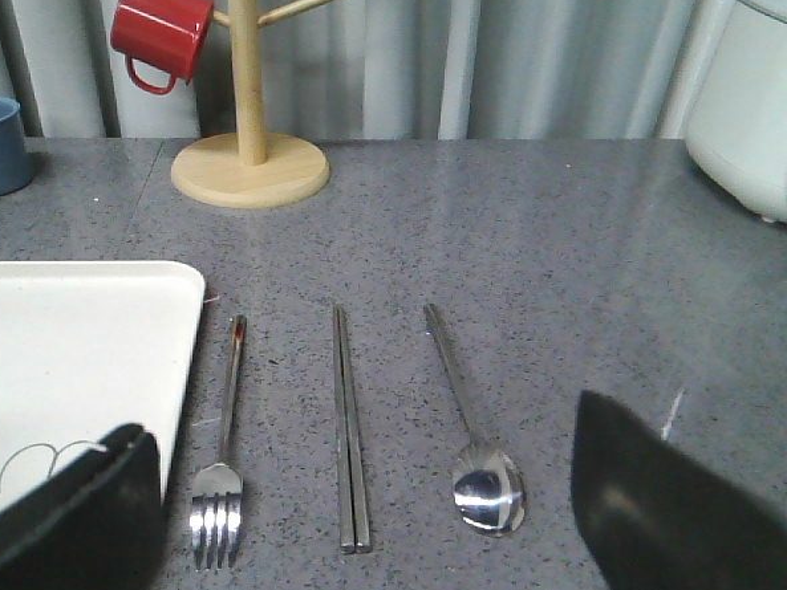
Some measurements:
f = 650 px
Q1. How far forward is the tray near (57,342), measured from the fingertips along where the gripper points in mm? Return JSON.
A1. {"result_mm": 281}

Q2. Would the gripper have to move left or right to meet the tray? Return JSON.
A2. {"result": "left"}

